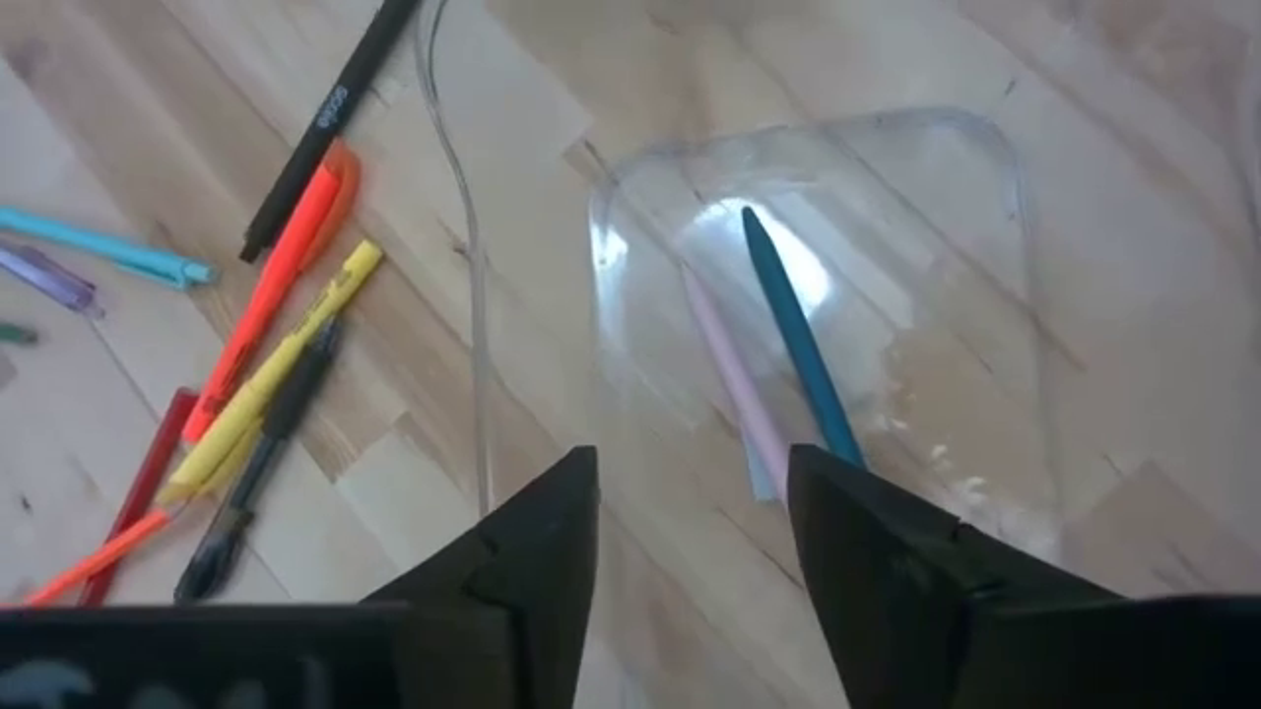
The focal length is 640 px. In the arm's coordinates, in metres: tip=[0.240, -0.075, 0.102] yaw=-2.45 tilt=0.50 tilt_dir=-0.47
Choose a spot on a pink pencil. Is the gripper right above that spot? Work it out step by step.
Pink pencil: pixel (759, 430)
Spot straight below the gripper: (734, 442)
Offset right in the image ~ 0.008 m
Offset up in the image ~ 0.005 m
Image right, in the arm's axes = (cos(yaw), sin(yaw)) = (cos(-2.45), sin(-2.45)) = (-0.770, -0.638)
Image up, in the arm's axes = (-sin(yaw), cos(yaw)) = (0.638, -0.770)
Move = offset right * image right + offset up * image up = 0.008 * (-0.770, -0.638) + 0.005 * (0.638, -0.770) = (-0.003, -0.009) m
Target = tip + move = (0.240, -0.075) + (-0.003, -0.009) = (0.237, -0.084) m
Distance to move = sqrt((-0.003)**2 + (-0.009)**2) = 0.009 m
Lined up (within 0.02 m)? 0.009 < 0.02, so yes
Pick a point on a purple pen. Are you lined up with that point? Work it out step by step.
Purple pen: pixel (24, 258)
Spot straight below the gripper: (734, 442)
Offset right in the image ~ -0.320 m
Offset up in the image ~ 0.081 m
Image right, in the arm's axes = (cos(yaw), sin(yaw)) = (cos(-2.45), sin(-2.45)) = (-0.770, -0.638)
Image up, in the arm's axes = (-sin(yaw), cos(yaw)) = (0.638, -0.770)
Move = offset right * image right + offset up * image up = -0.320 * (-0.770, -0.638) + 0.081 * (0.638, -0.770) = (0.298, 0.142) m
Target = tip + move = (0.240, -0.075) + (0.298, 0.142) = (0.538, 0.067) m
Distance to move = sqrt(0.298**2 + 0.142**2) = 0.330 m
Lined up (within 0.02 m)? 0.330 >= 0.02, so no
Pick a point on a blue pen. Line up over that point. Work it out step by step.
Blue pen: pixel (164, 266)
Spot straight below the gripper: (734, 442)
Offset right in the image ~ -0.240 m
Offset up in the image ~ 0.073 m
Image right, in the arm's axes = (cos(yaw), sin(yaw)) = (cos(-2.45), sin(-2.45)) = (-0.770, -0.638)
Image up, in the arm's axes = (-sin(yaw), cos(yaw)) = (0.638, -0.770)
Move = offset right * image right + offset up * image up = -0.240 * (-0.770, -0.638) + 0.073 * (0.638, -0.770) = (0.231, 0.097) m
Target = tip + move = (0.240, -0.075) + (0.231, 0.097) = (0.471, 0.022) m
Distance to move = sqrt(0.231**2 + 0.097**2) = 0.251 m
Lined up before the move (within 0.02 m)? 0.251 >= 0.02, so no
